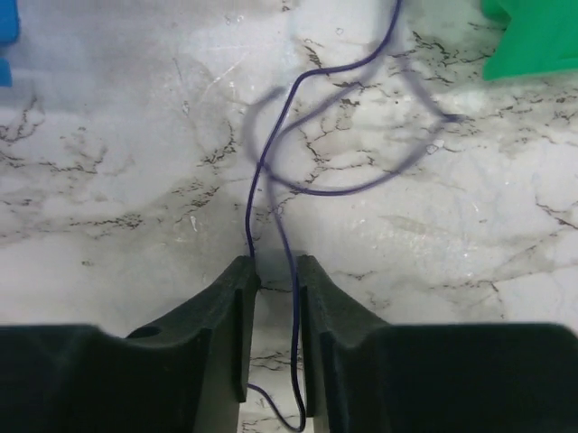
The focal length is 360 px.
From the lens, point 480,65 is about 13.2 centimetres away.
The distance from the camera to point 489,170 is 14.1 centimetres.
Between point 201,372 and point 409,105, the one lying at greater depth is point 409,105.
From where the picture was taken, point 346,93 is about 13.5 centimetres away.
